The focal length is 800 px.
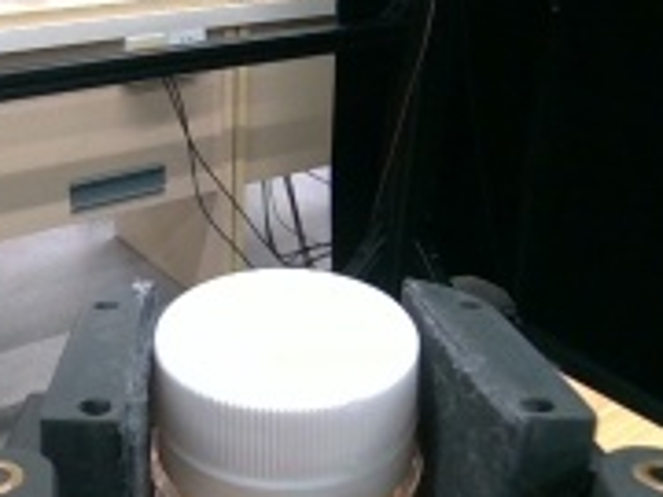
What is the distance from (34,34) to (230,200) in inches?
24.21

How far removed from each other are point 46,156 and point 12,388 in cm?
49.3

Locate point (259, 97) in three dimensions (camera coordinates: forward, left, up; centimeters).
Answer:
(175.3, 16.2, 32.5)

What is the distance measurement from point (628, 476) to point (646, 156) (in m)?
1.507

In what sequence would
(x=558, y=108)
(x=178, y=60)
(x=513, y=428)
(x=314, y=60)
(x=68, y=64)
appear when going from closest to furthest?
(x=513, y=428), (x=68, y=64), (x=178, y=60), (x=558, y=108), (x=314, y=60)

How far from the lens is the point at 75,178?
152.3 cm

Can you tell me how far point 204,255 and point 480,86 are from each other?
0.717 metres

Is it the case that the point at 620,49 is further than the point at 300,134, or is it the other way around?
the point at 300,134

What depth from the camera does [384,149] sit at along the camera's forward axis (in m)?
1.612

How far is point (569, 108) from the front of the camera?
1.578m

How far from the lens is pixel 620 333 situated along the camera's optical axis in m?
1.595

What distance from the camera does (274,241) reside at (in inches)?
79.76

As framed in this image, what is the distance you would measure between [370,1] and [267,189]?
59.8 centimetres

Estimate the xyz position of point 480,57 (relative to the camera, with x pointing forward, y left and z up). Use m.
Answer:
(1.608, -0.271, 0.360)

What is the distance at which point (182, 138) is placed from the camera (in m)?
1.653

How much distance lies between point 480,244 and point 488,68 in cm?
38.5

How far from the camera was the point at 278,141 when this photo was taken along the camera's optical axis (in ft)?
6.022

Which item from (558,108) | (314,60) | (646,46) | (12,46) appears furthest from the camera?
(314,60)

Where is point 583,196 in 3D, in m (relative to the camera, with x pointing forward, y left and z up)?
(1.595, -0.458, 0.092)

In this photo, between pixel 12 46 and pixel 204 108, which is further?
pixel 204 108

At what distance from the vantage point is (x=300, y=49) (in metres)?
1.369

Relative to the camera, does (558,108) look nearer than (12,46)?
No

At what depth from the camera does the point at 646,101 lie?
1457 mm
